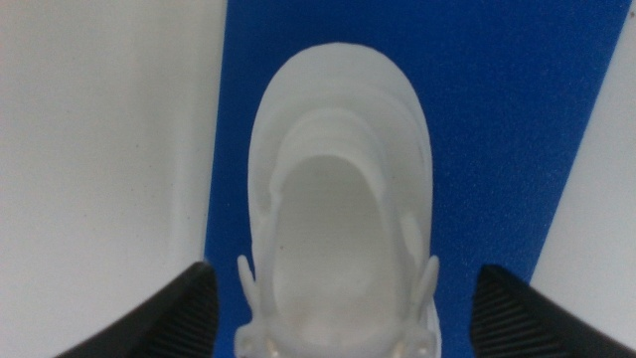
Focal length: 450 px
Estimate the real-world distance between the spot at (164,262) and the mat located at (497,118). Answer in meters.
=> Close to 0.111 meters.
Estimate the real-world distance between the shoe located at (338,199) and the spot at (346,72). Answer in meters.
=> Close to 0.036 meters.
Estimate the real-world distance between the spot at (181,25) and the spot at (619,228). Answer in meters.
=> Close to 0.137 meters.
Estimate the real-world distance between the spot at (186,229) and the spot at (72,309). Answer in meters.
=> Close to 0.053 meters.
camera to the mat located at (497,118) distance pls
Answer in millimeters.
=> About 124 millimeters.
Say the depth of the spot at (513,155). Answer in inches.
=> The camera is 5.0 inches from the spot at (513,155).
